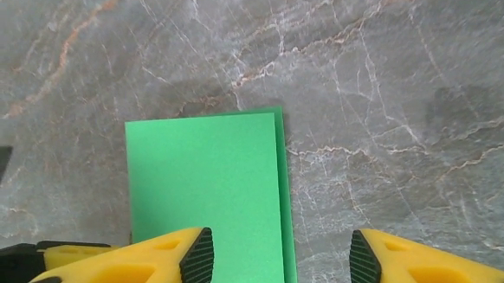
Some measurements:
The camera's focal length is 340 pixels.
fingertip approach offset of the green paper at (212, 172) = 0.069 metres
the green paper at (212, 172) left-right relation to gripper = left
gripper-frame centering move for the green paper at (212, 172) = left 0.034 metres, then down 0.026 metres
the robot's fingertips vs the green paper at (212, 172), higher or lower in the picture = lower
